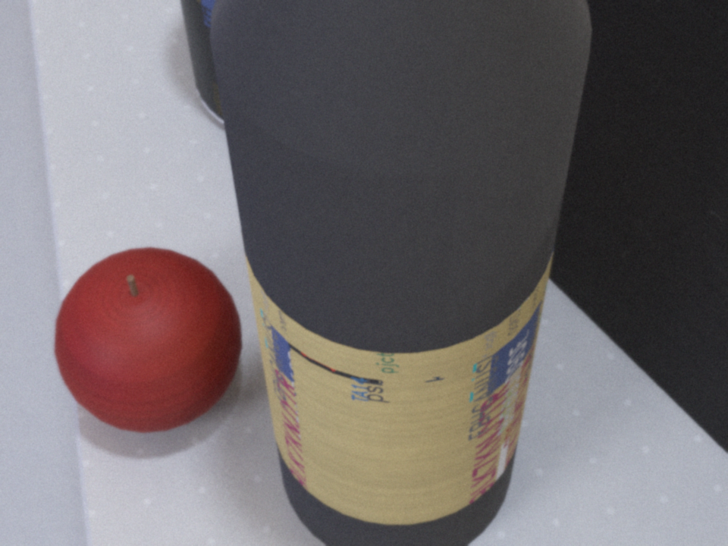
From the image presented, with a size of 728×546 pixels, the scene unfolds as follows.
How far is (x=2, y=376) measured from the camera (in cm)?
130.6

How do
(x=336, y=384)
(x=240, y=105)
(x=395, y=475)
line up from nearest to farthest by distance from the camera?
(x=240, y=105)
(x=336, y=384)
(x=395, y=475)

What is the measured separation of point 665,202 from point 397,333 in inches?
5.67

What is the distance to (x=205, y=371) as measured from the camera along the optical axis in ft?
1.531

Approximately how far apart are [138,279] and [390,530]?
12.6 centimetres

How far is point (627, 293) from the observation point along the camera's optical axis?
0.492 metres

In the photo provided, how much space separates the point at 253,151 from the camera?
0.298 metres

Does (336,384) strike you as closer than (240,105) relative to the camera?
No

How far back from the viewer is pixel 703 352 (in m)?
0.470

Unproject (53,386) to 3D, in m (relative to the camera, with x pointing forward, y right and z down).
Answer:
(1.299, -0.308, 0.112)

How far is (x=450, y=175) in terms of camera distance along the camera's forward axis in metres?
0.281

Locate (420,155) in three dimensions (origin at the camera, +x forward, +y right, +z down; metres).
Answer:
(0.276, 0.012, -0.025)

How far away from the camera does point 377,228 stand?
296 mm

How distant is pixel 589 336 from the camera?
524 millimetres

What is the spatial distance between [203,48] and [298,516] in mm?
198

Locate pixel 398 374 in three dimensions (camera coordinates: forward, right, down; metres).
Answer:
(0.352, 0.009, 0.027)

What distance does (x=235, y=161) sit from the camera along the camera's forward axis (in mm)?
316

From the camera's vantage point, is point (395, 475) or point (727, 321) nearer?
point (395, 475)

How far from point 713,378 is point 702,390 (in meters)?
0.012

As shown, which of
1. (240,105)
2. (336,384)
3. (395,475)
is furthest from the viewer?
(395,475)

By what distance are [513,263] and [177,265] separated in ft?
0.599

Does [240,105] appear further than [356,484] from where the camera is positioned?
No
